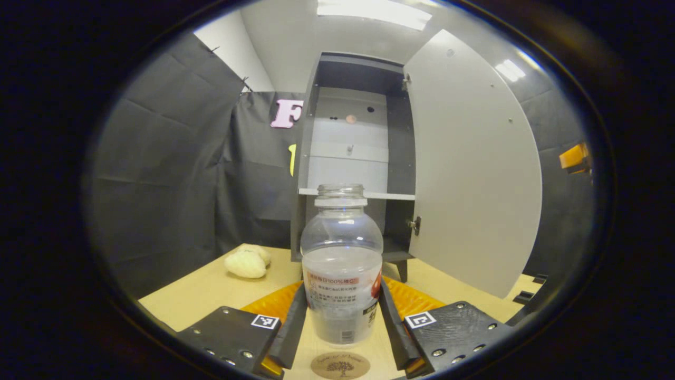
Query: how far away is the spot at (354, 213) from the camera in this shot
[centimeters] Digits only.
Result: 11.7
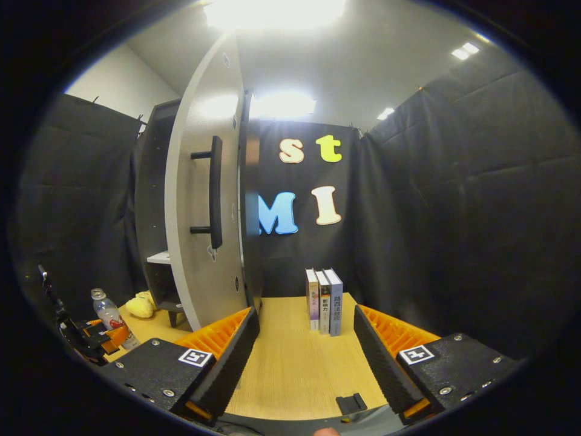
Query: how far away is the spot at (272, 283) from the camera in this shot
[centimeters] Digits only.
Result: 115.4
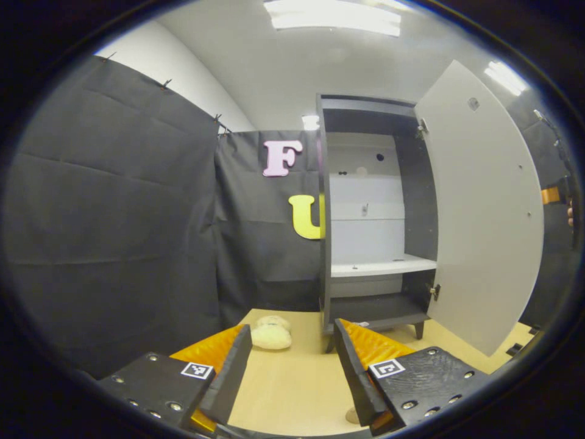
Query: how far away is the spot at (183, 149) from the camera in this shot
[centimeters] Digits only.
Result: 106.7
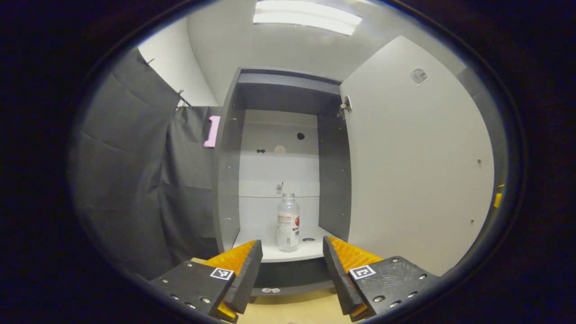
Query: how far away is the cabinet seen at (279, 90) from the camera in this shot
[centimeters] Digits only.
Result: 46.9
